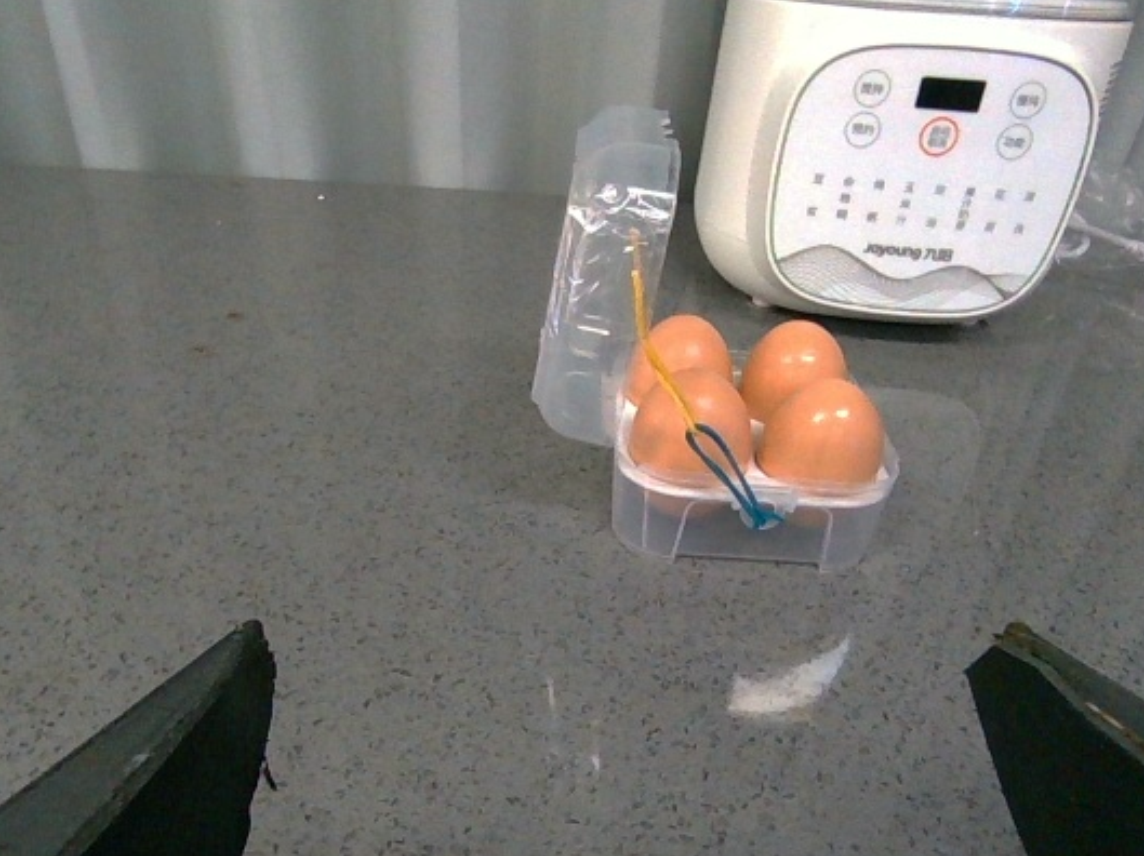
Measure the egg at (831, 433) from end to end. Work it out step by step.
True span ≈ 4.0 cm
Edges: (764, 433), (883, 433)
Span in pixels = 883 − 764 = 119 px
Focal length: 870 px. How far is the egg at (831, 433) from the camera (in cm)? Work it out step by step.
Distance from the camera = focal length × true span ÷ span in pixels = 870 × 4.0 ÷ 119 = 29.2 cm
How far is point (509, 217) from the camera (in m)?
0.671
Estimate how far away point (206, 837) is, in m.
0.084
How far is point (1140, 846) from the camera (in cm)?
7.7
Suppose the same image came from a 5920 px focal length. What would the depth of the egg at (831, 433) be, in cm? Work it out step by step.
Distance from the camera = focal length × true span ÷ span in pixels = 5920 × 4.0 ÷ 119 = 199.0 cm
